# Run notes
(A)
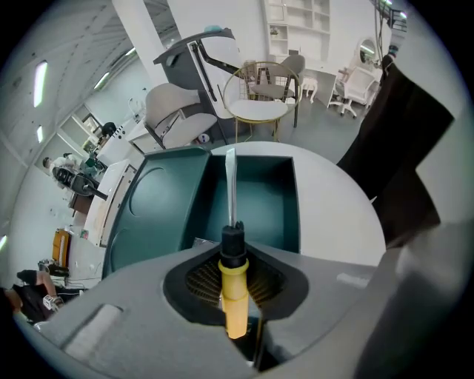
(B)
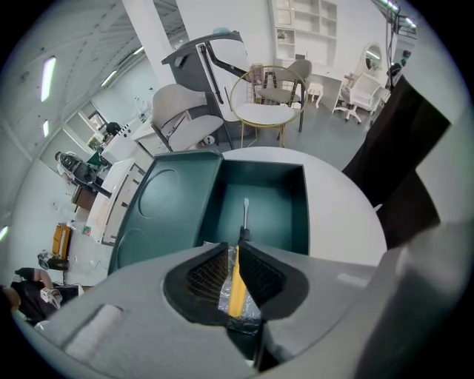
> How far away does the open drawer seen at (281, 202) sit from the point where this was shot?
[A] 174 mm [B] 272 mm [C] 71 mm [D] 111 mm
A
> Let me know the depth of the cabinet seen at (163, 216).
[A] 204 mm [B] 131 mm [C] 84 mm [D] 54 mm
B
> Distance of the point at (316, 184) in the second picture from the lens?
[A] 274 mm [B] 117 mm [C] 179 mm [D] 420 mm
C
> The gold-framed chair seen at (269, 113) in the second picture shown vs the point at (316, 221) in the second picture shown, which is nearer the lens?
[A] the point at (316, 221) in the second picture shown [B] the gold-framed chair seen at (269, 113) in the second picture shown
A
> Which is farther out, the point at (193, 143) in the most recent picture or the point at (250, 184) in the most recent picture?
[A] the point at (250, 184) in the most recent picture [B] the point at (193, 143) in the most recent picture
B
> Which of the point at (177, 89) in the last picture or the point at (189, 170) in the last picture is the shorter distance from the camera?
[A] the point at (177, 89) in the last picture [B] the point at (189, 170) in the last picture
B
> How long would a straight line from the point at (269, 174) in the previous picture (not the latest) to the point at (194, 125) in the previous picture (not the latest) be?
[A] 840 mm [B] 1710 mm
A
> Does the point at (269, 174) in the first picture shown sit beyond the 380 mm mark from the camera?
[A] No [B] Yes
A
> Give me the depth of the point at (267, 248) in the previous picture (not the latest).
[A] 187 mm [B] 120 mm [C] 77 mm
C
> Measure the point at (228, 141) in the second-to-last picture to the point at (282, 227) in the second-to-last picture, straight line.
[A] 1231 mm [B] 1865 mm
A
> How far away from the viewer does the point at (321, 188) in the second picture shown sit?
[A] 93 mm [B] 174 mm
B
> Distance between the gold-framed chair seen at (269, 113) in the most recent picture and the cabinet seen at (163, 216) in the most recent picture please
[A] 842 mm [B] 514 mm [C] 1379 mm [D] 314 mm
A
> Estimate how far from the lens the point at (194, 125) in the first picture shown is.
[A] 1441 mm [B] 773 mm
B
